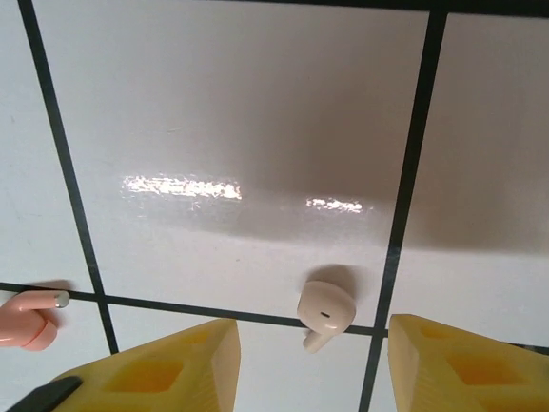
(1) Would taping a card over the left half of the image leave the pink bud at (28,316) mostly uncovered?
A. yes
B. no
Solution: B. no
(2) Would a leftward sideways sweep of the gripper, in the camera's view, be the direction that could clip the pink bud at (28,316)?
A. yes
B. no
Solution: A. yes
